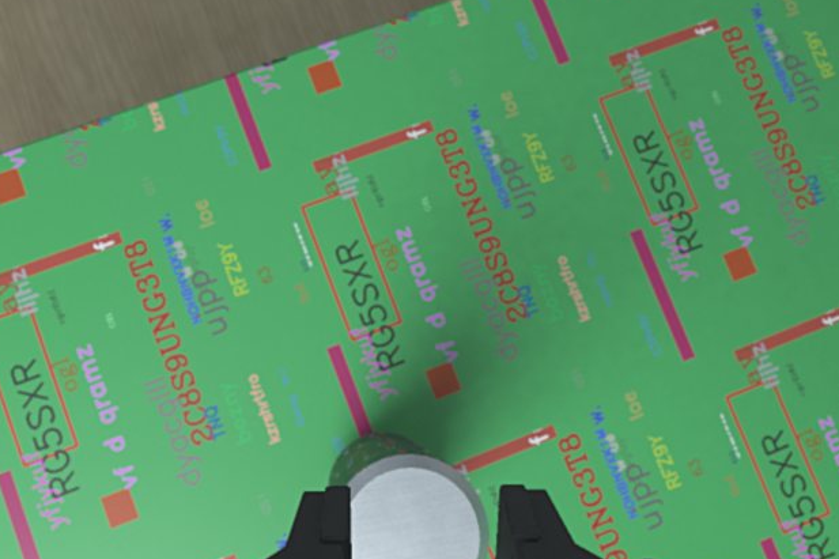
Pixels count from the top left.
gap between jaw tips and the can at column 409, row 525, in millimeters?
About 103 millimeters straight-line.

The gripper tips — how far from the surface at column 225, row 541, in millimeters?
249 millimeters away.

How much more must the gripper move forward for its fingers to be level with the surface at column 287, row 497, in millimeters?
About 193 millimeters.

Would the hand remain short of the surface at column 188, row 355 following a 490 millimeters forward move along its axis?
No

